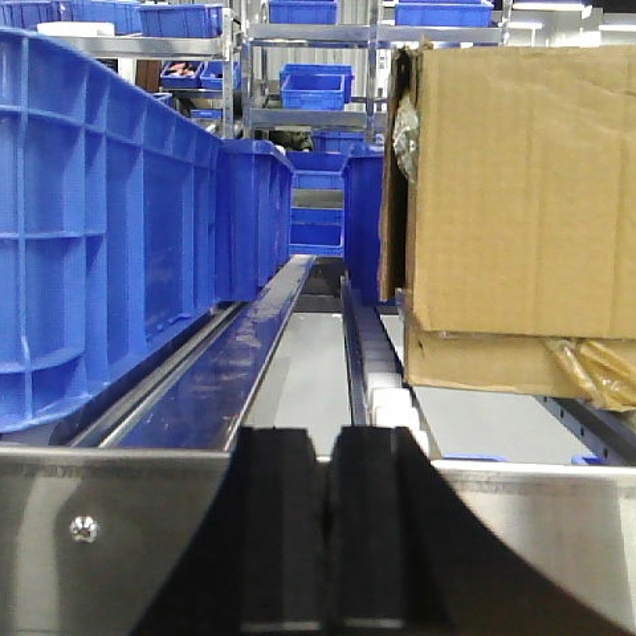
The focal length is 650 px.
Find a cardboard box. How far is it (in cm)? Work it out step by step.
Location: (562, 199)
Opposite edges: (563, 49), (563, 396)
Size in the image = 396 - 49 = 347 px
True size ~ 19.1 cm
Depth = focal length * true size / size in the image = 650 * 19.1 / 347 = 35.8 cm
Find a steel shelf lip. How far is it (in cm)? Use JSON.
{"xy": [33, 531], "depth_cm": 22.4}
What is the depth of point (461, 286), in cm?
36.8
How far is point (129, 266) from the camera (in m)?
0.38
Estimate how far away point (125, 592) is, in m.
0.21
